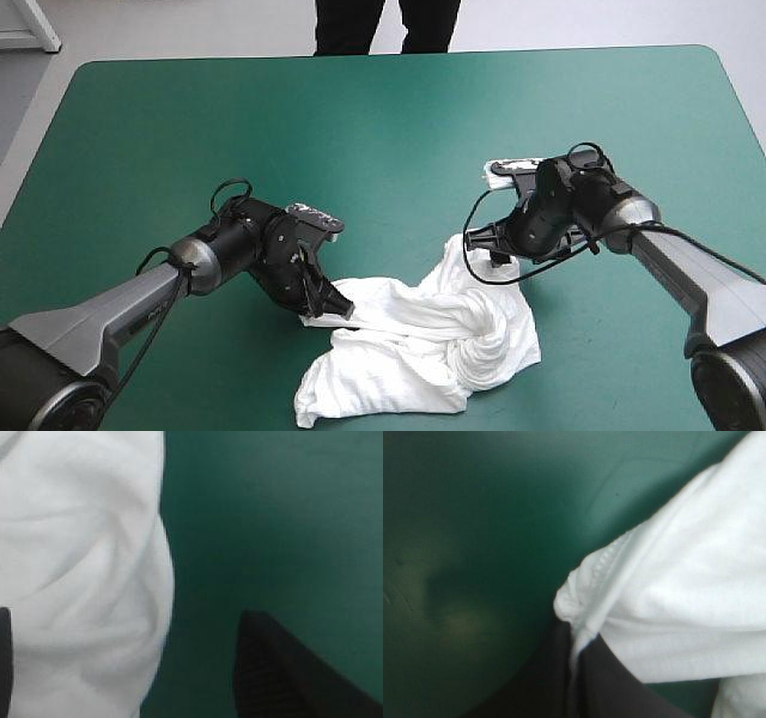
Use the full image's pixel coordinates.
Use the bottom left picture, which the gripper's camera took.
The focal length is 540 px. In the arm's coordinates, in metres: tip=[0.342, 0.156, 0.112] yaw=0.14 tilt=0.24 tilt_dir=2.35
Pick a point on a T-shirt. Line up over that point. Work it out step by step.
T-shirt: pixel (20, 520)
Where the gripper would land: (129, 629)
Offset right in the picture ≈ -0.027 m
Offset up in the picture ≈ 0.026 m
Picture right, in the arm's axes = (cos(yaw), sin(yaw)) = (cos(0.14), sin(0.14)) = (0.990, 0.140)
Picture up, in the arm's axes = (-sin(yaw), cos(yaw)) = (-0.140, 0.990)
Move = offset right · picture right + offset up · picture up = -0.027 · (0.990, 0.140) + 0.026 · (-0.140, 0.990) = (-0.030, 0.022) m
Target = tip + move = (0.342, 0.156) + (-0.030, 0.022) = (0.312, 0.178) m
Distance to move = √((-0.030)² + 0.022²) = 0.037 m
Lined up before moving (within 0.02 m)? 0.037 ≥ 0.02, so no
